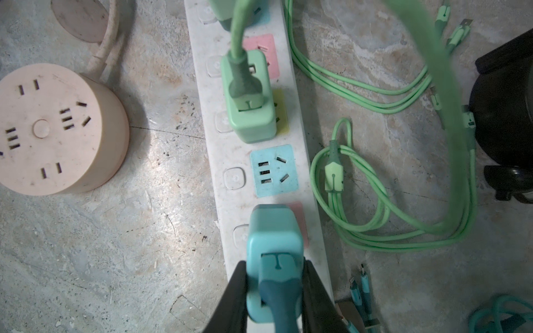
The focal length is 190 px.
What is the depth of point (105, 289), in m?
0.173
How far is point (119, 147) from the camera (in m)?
0.166
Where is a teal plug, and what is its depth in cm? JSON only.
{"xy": [274, 242], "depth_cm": 8.1}
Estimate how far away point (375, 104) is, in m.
0.173
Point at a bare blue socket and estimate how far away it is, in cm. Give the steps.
Pixel: (274, 170)
Edges: (253, 174), (295, 167)
Size in the image = sqrt((295 - 253)^2 + (174 - 167)^2) = 43 px
Actual size: about 3.3 cm
Distance = focal length * actual size / size in the image = 190 * 3.3 / 43 = 14.6 cm
